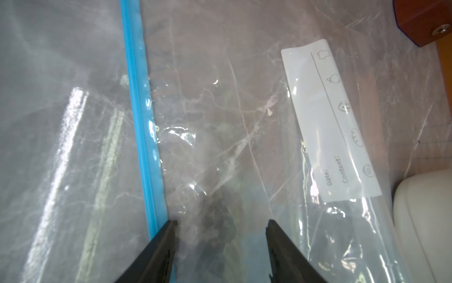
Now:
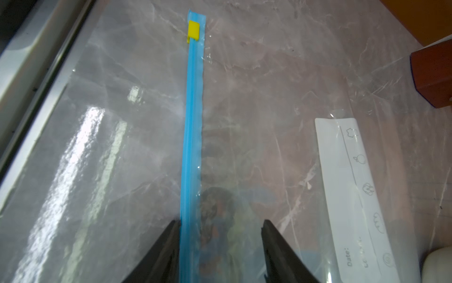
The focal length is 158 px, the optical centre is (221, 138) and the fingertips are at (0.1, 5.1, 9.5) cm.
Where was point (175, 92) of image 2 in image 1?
[101, 6]
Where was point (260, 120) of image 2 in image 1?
[210, 43]
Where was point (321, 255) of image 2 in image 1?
[283, 177]
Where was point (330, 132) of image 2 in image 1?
[299, 60]
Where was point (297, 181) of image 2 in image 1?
[255, 107]
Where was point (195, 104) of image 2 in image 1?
[131, 16]
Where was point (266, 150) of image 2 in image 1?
[217, 74]
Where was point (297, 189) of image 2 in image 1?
[255, 114]
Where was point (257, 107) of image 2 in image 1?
[206, 29]
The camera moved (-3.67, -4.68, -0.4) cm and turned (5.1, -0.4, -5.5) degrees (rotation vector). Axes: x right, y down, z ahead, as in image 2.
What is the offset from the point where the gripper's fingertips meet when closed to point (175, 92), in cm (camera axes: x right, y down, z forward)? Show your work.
Same point in image 1: (101, 6)
Lens distortion: small
With the camera's turn undone = (101, 6) rotated by (-5.1, 0.4, 5.5) degrees = (122, 19)
Disparity in y = 19 - 92 = -73 px
Pixels from centre = 19 - 138 = -119 px
Depth = (focal length * move down - pixels from centre * move ahead) / disparity = (158 * (-4.68) - (-119) * (-0.4)) / (-73) = (-739.44 - 47.6) / (-73) = -787.04 / (-73) = 10.8 cm
Right of the camera: about -3.1 cm
Down from the camera: about -2.9 cm
Offset = (right, down, depth) - fingertips = (-3.1, -2.9, 10.8) - (0.1, 5.1, 9.5) = (-3.2, -8.0, 1.3) cm
Between the fingers? no
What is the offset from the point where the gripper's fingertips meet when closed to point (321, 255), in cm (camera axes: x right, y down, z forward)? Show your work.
Same point in image 1: (283, 177)
Lens distortion: small, but non-square pixels can throw off triangulation
Depth: about 14.0 cm
Right of the camera: about 8.9 cm
Down from the camera: about 9.7 cm
Offset = (right, down, depth) - fingertips = (8.9, 9.7, 14.0) - (0.1, 5.1, 9.5) = (8.8, 4.6, 4.5) cm
Between the fingers? no
